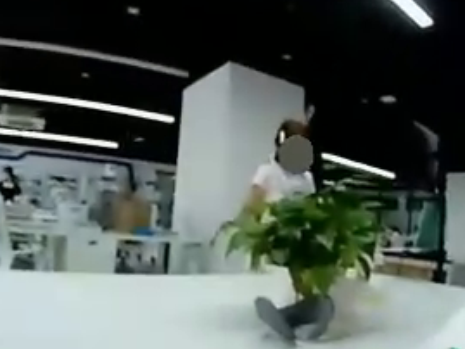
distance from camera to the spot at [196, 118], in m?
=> The camera is 3.80 metres from the spot at [196, 118].
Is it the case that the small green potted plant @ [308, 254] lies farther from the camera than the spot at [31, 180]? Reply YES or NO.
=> NO
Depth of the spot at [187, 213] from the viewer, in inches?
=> Roughly 144 inches from the viewpoint.
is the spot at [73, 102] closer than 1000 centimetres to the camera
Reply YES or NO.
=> YES
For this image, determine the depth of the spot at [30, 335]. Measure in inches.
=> The camera is 19 inches from the spot at [30, 335].
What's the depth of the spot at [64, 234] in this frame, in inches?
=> Its depth is about 101 inches.
